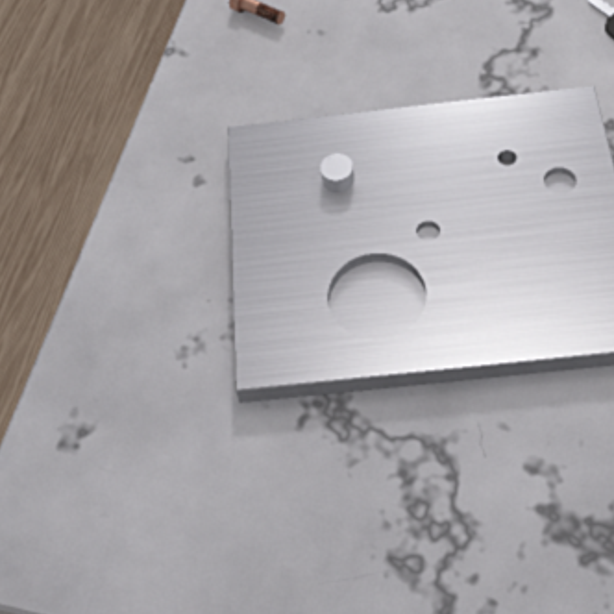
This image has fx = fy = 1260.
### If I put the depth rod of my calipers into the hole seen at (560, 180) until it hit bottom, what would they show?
0.5 cm

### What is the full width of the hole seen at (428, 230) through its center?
1.1 cm

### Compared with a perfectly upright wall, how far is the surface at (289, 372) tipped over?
90 degrees

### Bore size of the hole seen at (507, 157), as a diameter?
0.9 cm

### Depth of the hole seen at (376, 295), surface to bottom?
0.8 cm

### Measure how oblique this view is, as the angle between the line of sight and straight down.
30 degrees

